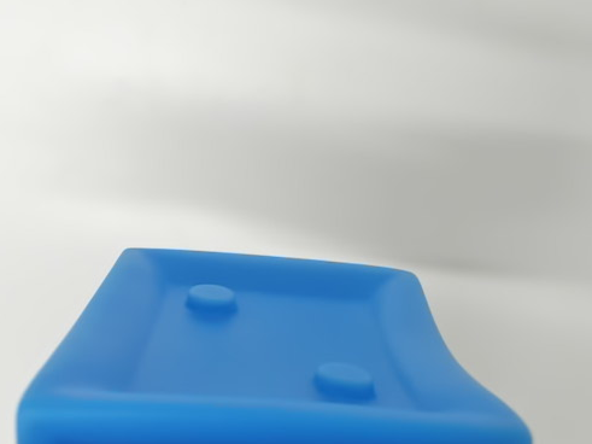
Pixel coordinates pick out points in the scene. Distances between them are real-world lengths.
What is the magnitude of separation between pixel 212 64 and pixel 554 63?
0.132 m

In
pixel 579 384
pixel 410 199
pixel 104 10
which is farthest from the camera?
pixel 579 384

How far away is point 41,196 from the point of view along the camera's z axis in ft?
0.822

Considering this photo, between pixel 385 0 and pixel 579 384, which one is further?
pixel 579 384

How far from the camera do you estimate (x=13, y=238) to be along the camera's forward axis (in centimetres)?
25.5

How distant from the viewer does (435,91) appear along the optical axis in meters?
0.245

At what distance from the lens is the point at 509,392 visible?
0.280 metres

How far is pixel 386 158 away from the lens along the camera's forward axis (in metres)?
0.251

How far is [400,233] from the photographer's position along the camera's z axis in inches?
10.22

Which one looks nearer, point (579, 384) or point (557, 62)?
point (557, 62)

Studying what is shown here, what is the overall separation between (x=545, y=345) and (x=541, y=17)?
5.44 inches

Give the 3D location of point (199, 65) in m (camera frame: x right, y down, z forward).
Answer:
(-0.038, -0.061, 0.240)

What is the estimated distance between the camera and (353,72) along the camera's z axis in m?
0.242

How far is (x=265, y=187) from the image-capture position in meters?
0.253

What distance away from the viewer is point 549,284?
267 mm

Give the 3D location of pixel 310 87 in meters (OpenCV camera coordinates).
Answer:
(0.006, -0.053, 0.243)

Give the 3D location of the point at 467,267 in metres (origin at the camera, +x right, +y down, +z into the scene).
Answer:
(0.073, 0.020, 0.264)

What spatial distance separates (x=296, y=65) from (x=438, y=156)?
68mm

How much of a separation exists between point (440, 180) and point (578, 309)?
0.086m

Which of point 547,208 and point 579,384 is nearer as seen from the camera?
point 547,208

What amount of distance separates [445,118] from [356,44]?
0.152 feet

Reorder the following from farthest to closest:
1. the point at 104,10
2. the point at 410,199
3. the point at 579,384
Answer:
the point at 579,384, the point at 410,199, the point at 104,10

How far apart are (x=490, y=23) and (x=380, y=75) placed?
0.045 metres
